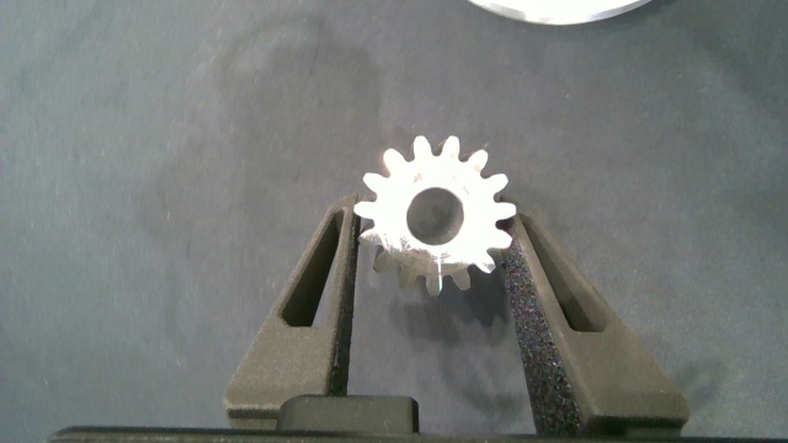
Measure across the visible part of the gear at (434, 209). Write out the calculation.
Actual span ≈ 3.6 cm
Endpoints: (418, 137), (450, 275)
Apparent span = sqrt((450 - 418)^2 + (275 - 137)^2) = 142 px
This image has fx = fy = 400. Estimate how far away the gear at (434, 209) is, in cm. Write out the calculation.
Depth = focal length * actual span / apparent span = 400 * 3.6 / 142 = 10.1 cm
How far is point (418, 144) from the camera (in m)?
0.102
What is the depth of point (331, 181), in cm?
16.6
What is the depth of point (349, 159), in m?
0.166
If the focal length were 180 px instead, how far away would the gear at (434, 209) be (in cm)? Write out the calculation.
Depth = focal length * actual span / apparent span = 180 * 3.6 / 142 = 4.6 cm
